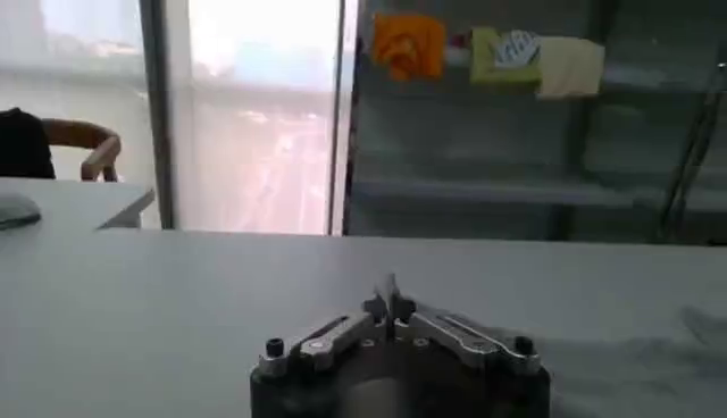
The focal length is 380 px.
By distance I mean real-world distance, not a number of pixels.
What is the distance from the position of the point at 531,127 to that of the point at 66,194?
1439 mm

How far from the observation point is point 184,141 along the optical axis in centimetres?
153.3

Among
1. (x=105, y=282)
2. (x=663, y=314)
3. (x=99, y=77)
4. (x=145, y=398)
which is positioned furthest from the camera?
(x=99, y=77)

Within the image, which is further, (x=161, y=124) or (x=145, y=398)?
(x=161, y=124)

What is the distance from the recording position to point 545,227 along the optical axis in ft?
5.100

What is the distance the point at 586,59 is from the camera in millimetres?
1016

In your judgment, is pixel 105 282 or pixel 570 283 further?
pixel 570 283

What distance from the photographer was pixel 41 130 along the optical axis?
1280 millimetres

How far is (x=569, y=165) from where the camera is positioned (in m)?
1.477

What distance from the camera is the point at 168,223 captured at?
162.1cm

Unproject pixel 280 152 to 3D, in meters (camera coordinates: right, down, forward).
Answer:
(-0.354, -0.255, 1.568)

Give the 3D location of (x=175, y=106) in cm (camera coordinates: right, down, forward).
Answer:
(-75.6, -43.0, 148.9)

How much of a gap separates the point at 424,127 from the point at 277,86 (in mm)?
602

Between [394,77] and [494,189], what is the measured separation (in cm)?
42.9

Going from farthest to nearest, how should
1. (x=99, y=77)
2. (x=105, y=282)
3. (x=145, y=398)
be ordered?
(x=99, y=77) > (x=105, y=282) > (x=145, y=398)

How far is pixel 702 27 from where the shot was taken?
1.174 meters

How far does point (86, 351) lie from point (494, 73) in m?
1.008

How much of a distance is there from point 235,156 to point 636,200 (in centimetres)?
146.4

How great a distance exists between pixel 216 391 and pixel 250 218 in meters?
1.462

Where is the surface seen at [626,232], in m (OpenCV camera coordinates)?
(1.117, 0.079, 1.587)

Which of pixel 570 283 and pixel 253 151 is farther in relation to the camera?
pixel 253 151

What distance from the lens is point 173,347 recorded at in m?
0.285

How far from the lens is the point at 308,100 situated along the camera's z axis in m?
1.503
